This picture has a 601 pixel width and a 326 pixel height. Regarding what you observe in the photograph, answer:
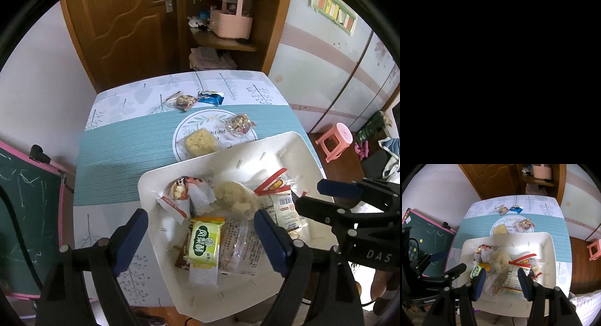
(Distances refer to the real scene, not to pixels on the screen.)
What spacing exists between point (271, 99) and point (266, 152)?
0.805 feet

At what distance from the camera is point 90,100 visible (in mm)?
1039

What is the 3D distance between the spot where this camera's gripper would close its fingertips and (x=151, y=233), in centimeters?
11.0

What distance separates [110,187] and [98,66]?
1307mm

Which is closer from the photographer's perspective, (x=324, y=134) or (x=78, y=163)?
(x=78, y=163)

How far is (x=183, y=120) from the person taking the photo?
376 mm

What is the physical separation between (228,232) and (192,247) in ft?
0.197

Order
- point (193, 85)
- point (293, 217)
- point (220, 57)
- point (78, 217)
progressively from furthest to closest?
point (220, 57) → point (193, 85) → point (78, 217) → point (293, 217)

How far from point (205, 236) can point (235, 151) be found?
14.9cm

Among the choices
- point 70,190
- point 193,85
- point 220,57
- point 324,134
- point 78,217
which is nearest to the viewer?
point 78,217

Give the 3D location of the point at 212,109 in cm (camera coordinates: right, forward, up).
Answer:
(3.7, 39.3, 16.2)

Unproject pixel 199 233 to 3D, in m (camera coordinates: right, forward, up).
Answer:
(0.001, 0.207, -0.091)

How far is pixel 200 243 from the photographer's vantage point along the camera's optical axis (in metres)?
0.201

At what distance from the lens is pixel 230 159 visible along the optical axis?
278mm

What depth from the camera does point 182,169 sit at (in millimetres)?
244

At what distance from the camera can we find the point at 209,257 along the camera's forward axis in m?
0.194

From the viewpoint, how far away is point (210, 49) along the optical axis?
879mm

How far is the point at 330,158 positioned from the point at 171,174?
4.940ft

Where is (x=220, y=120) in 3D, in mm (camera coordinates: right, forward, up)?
(56, 377, 127)

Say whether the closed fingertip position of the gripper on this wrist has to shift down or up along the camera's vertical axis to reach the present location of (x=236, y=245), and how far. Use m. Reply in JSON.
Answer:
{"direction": "down", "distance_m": 0.082}

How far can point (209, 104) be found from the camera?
0.401 m

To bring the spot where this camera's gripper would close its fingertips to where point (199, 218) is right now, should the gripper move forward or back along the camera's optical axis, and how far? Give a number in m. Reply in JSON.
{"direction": "forward", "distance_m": 0.097}

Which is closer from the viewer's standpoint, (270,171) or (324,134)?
(270,171)

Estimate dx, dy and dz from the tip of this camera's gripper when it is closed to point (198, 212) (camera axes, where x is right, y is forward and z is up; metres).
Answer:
(-0.001, 0.110, -0.033)

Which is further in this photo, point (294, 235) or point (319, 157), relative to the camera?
point (319, 157)

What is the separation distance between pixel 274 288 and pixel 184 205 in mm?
210

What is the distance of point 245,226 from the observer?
22.3 cm
